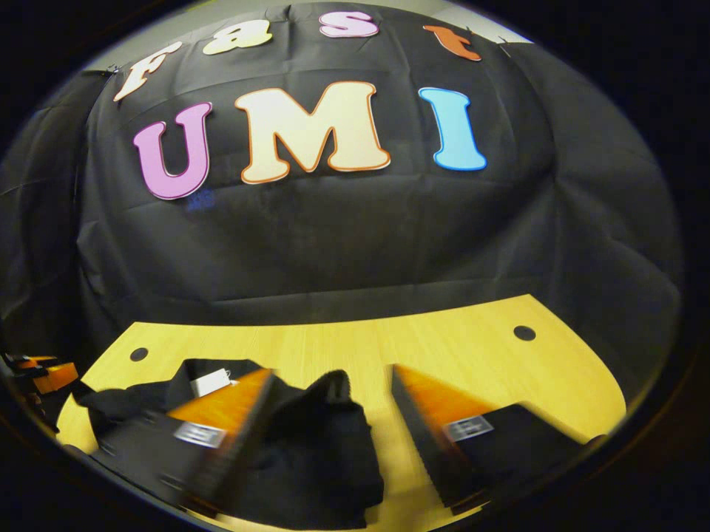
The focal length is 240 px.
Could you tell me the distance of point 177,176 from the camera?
0.475m

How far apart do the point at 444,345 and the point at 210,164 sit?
0.682m

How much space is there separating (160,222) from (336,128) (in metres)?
0.546

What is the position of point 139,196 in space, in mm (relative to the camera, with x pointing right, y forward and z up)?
(-605, 468, 258)

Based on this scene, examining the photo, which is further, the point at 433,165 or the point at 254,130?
the point at 433,165

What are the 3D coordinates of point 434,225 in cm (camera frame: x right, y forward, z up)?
(21.0, 61.1, 12.3)

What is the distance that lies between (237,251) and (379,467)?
1.976 ft

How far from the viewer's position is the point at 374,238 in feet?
1.995

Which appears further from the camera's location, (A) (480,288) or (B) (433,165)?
(A) (480,288)

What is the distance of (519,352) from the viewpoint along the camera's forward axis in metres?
0.322

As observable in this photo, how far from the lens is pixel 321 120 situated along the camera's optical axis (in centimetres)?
47.8

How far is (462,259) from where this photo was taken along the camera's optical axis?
66.2cm

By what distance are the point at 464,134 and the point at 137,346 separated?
102.0 centimetres

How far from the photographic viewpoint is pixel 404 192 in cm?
56.8

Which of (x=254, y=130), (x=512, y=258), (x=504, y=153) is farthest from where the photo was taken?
(x=512, y=258)

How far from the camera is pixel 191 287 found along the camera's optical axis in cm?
59.4

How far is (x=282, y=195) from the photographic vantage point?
21.24 inches
